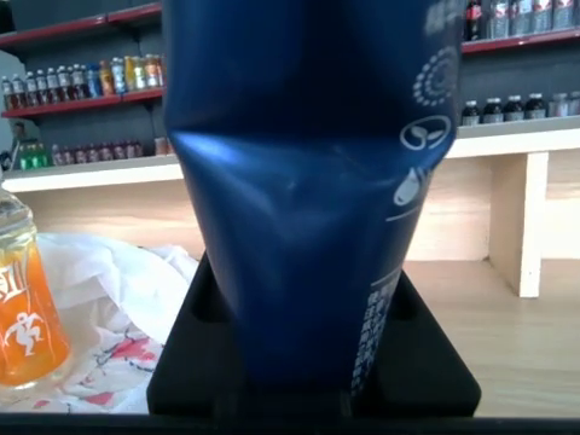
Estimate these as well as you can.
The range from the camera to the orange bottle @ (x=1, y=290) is 33 centimetres.
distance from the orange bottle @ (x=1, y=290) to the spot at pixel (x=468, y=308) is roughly 46 centimetres
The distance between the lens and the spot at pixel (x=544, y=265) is 50 centimetres.
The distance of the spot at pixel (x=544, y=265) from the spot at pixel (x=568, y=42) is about 185 centimetres.
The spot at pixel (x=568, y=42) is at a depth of 186 centimetres.
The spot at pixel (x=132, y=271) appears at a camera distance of 45 centimetres.
